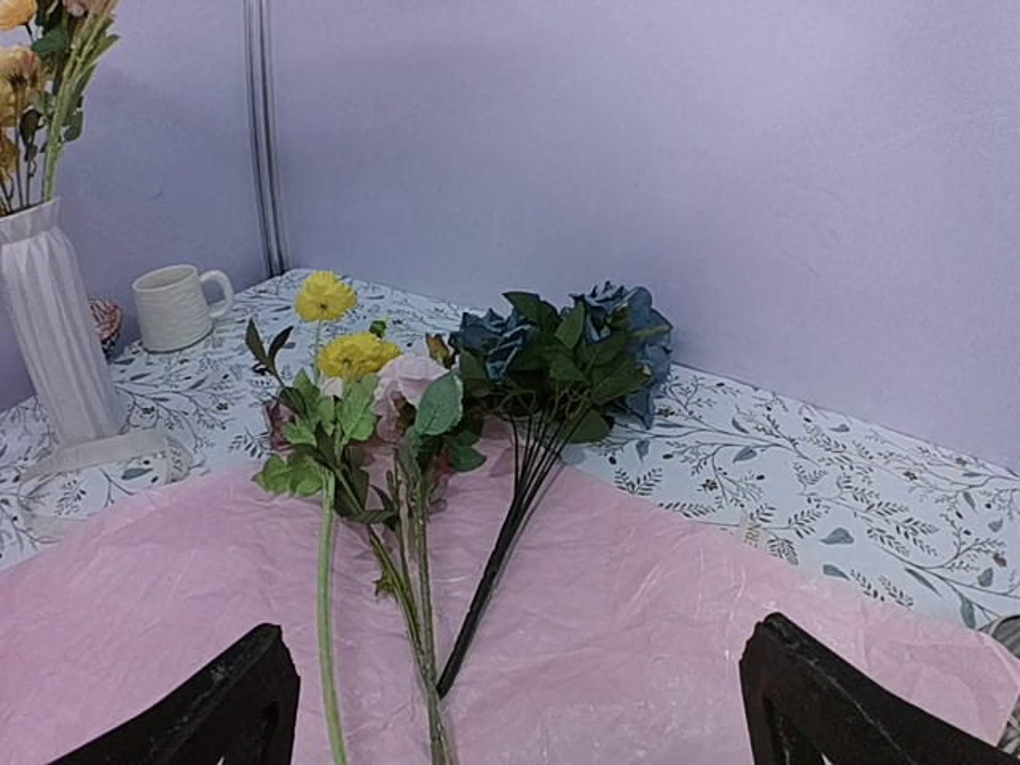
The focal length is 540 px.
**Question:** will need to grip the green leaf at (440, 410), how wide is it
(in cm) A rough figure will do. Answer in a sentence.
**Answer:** To fit around the green leaf at (440, 410), the fingers should spread 3cm.

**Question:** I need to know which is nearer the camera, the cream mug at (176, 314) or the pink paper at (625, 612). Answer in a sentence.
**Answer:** Looking at the cream mug at (176, 314) and the pink paper at (625, 612), the camera sits closer to the pink paper.

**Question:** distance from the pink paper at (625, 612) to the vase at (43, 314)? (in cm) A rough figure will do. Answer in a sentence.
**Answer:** The real-world distance between the pink paper at (625, 612) and the vase at (43, 314) is approximately 52cm.

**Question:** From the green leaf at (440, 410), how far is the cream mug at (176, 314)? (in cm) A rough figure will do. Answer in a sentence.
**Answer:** As the crow flies, the green leaf at (440, 410) to the cream mug at (176, 314) is 41cm.

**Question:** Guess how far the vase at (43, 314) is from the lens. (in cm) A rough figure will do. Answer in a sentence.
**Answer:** Relative to the camera, the vase at (43, 314) sits at a depth of 34cm.

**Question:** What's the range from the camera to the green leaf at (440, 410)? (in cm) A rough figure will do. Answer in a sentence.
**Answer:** Measured from the camera, the green leaf at (440, 410) is 41cm away.

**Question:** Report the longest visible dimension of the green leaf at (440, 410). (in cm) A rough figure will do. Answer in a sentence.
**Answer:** Physically, the green leaf at (440, 410) is about 5cm in length.

